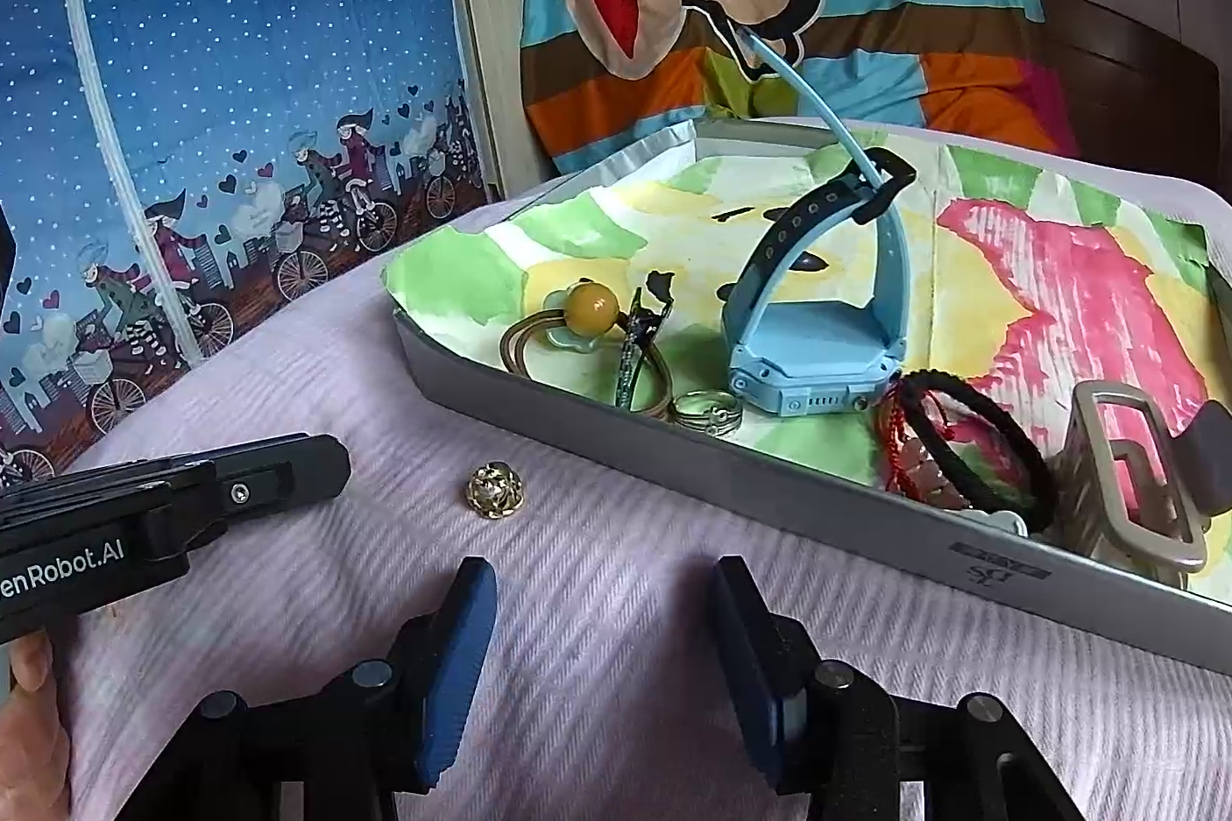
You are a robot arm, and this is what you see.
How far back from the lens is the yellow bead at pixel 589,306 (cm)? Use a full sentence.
The yellow bead at pixel 589,306 sits 16.7cm from the camera.
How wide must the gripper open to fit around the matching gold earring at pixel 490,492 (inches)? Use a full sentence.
Width-wise, the matching gold earring at pixel 490,492 comes in at 0.6in.
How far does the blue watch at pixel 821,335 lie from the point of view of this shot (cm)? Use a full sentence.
Relative to the camera, the blue watch at pixel 821,335 sits at a depth of 14.3cm.
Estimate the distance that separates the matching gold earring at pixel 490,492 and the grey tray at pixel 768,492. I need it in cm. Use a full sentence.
The grey tray at pixel 768,492 lies at a distance from the matching gold earring at pixel 490,492 of about 6.9cm.
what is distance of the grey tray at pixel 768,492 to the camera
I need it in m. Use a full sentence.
Seen from the camera, the grey tray at pixel 768,492 lies at a depth of 0.109m.
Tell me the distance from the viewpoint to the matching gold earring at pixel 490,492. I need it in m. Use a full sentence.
Relative to the camera, the matching gold earring at pixel 490,492 sits at a depth of 0.135m.
